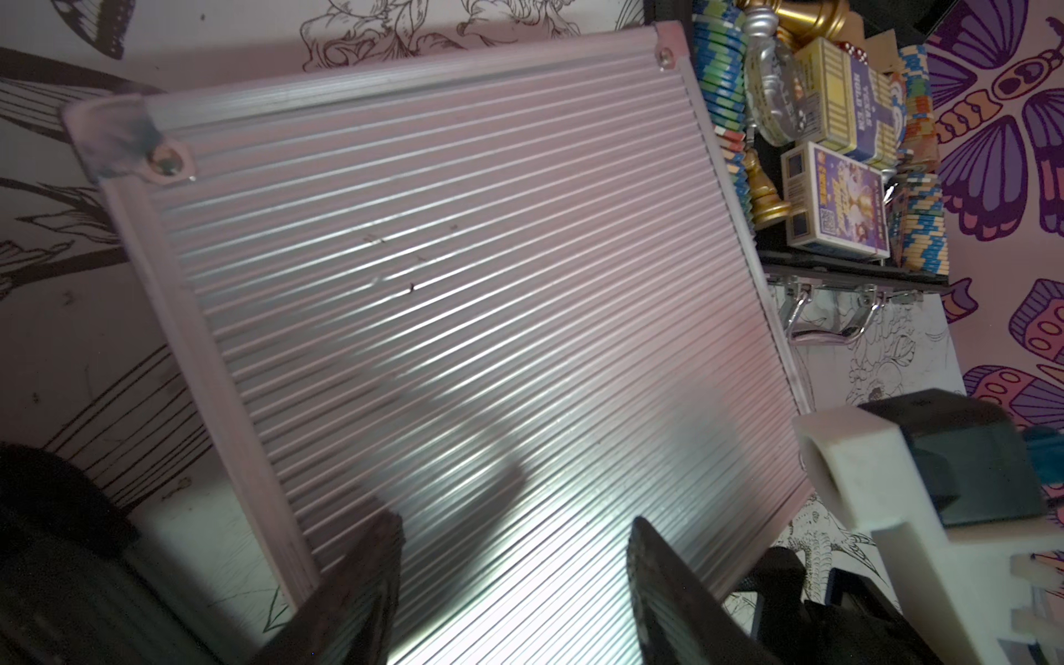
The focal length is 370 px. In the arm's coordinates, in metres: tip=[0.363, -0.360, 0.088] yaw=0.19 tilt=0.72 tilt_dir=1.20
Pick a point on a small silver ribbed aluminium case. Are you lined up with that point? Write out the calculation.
Small silver ribbed aluminium case: pixel (441, 252)
Going straight down, the gripper lands at: (494, 516)
Gap right in the image ≈ -0.017 m
Gap up in the image ≈ 0.072 m
Image right, in the arm's axes = (cos(yaw), sin(yaw)) = (cos(0.19), sin(0.19)) = (0.982, 0.189)
Image up, in the arm's axes = (-sin(yaw), cos(yaw)) = (-0.189, 0.982)
Move = gap right × image right + gap up × image up = -0.017 × (0.982, 0.189) + 0.072 × (-0.189, 0.982) = (-0.030, 0.067) m
New position = tip + move = (0.363, -0.360) + (-0.030, 0.067) = (0.333, -0.293) m
Length of the move = √((-0.030)² + 0.067²) = 0.073 m
Lined up (within 0.02 m)? 0.073 ≥ 0.02, so no
